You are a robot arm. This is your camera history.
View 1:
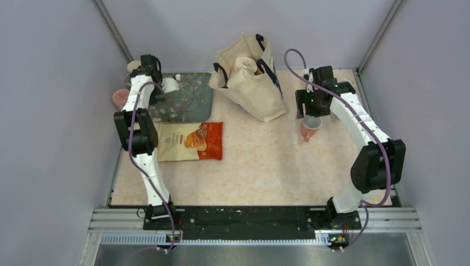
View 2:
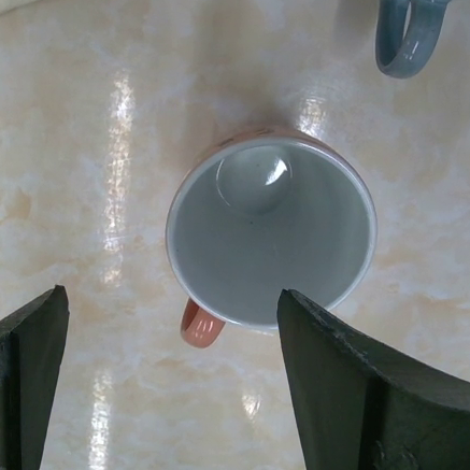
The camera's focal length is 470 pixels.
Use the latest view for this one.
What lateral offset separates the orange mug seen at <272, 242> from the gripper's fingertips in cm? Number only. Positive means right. +5.1
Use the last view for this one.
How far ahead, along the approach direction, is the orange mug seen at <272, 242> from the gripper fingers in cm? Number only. 7.6
